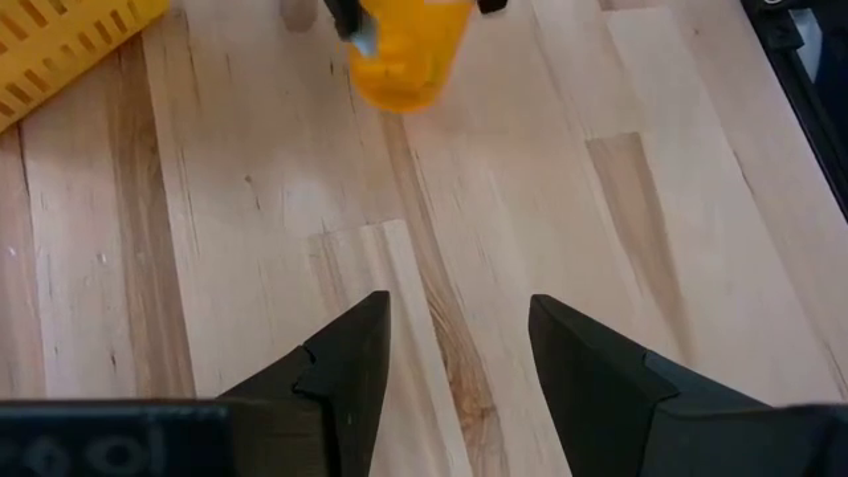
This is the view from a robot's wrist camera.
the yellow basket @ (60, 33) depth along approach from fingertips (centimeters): 6.3
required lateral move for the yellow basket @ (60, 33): left
